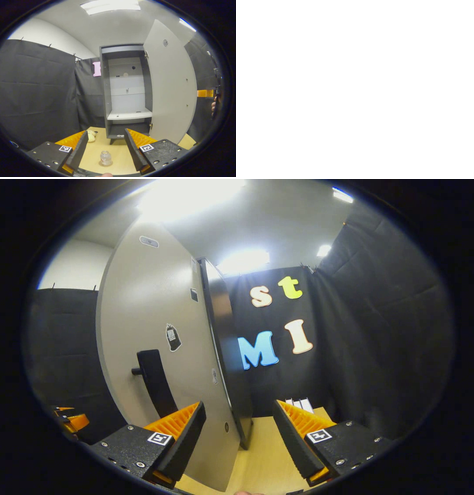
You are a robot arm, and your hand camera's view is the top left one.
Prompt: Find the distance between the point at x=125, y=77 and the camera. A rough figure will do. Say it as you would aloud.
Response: eighty-seven centimetres

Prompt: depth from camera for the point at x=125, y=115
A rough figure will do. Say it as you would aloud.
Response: sixty-one centimetres

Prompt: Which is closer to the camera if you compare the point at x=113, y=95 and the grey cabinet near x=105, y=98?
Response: the grey cabinet near x=105, y=98

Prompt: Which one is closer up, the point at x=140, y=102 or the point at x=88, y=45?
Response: the point at x=140, y=102

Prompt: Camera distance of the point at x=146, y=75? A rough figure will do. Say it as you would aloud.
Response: seventy-two centimetres

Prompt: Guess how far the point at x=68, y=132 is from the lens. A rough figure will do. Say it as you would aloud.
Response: ninety centimetres

